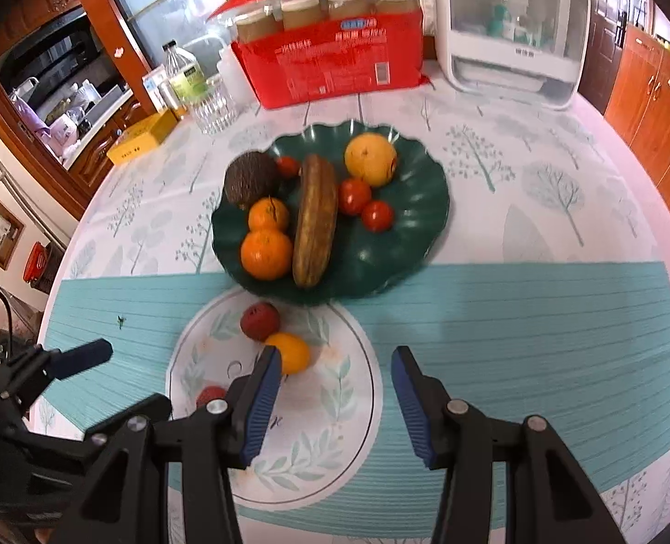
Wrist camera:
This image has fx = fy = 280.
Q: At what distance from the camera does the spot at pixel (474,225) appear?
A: Close to 24.7 centimetres.
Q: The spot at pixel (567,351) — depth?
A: Close to 17.3 centimetres.
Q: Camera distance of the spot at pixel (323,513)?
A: 15.5 centimetres.
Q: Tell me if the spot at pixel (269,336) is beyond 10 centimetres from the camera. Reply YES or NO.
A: YES
